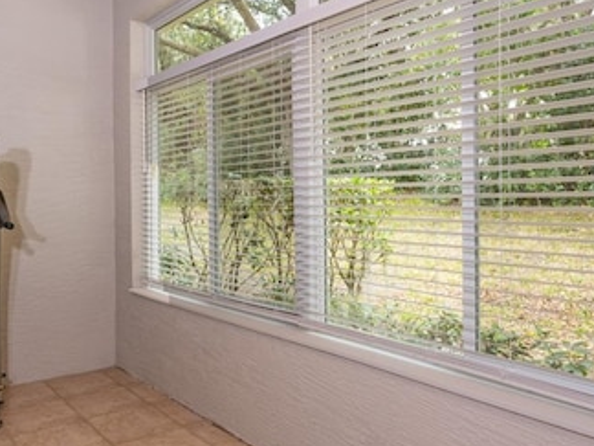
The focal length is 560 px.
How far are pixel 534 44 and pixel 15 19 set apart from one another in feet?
9.90

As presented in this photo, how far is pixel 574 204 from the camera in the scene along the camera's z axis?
157 cm

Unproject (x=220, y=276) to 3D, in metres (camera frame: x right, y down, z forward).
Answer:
(-0.41, 0.28, 2.96)

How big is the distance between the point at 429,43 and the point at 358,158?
0.48 meters

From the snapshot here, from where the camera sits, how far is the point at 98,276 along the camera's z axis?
3.71 metres

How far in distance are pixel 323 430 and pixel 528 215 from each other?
1.17 metres

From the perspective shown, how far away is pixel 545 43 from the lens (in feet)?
5.21

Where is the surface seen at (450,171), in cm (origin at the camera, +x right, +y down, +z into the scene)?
(46, -16, 181)

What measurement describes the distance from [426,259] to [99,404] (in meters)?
2.15

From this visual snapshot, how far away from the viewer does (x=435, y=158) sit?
73.1 inches

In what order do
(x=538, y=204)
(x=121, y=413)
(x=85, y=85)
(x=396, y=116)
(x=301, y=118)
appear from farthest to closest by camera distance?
1. (x=85, y=85)
2. (x=121, y=413)
3. (x=301, y=118)
4. (x=396, y=116)
5. (x=538, y=204)

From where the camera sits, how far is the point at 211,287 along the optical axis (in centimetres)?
300

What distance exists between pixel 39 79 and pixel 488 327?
2.99 meters

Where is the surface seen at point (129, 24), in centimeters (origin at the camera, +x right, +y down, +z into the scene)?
(-109, -129, 349)

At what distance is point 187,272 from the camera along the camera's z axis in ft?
10.5

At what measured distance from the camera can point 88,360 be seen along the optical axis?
3.70 m

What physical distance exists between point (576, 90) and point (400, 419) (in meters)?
1.16

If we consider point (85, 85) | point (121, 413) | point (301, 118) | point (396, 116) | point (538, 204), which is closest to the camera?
point (538, 204)

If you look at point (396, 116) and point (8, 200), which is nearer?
point (396, 116)

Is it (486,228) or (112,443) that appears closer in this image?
(486,228)

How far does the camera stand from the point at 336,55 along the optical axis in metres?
2.19

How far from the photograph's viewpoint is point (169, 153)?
3.34 meters

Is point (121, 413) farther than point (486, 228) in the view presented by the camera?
Yes
